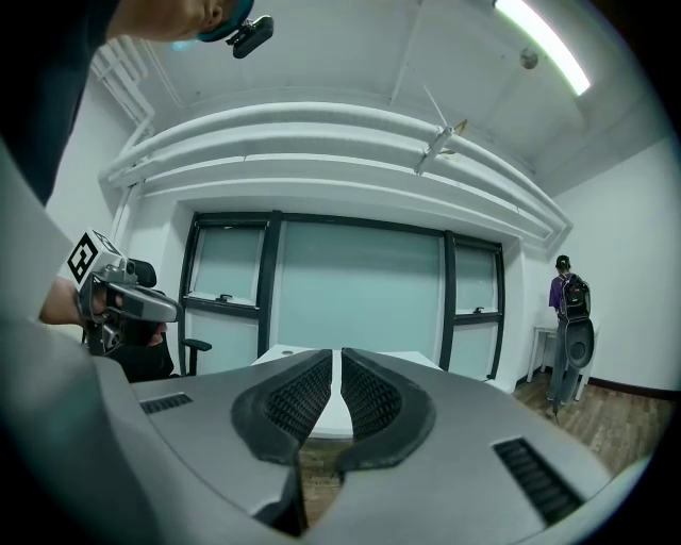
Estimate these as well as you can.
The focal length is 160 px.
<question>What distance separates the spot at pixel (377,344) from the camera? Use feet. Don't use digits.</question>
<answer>Five feet.</answer>
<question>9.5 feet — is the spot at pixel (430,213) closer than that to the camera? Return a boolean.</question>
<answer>True</answer>
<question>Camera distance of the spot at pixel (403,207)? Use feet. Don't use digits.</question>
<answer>Four feet.</answer>
